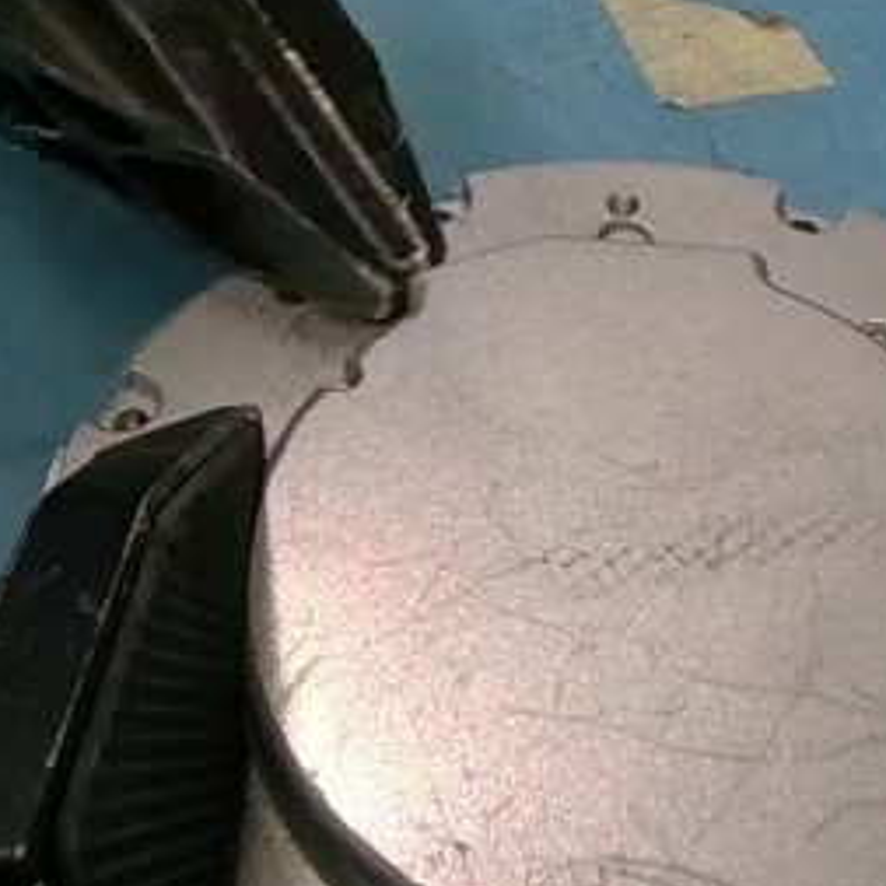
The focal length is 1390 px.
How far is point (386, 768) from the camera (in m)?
0.085
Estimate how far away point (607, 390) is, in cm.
10.4
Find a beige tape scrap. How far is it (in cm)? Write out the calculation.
Position in the image: (716, 43)
Opposite edges: (623, 36), (830, 87)
Size in pixels = sqrt((830 - 623)**2 + (87 - 36)**2) = 213 px
Physical size ~ 3.0 cm
Depth = focal length * physical size / size in pixels = 1390 * 3.0 / 213 = 19.6 cm
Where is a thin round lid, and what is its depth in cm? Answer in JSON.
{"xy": [646, 600], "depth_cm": 9.2}
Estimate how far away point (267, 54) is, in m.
0.113
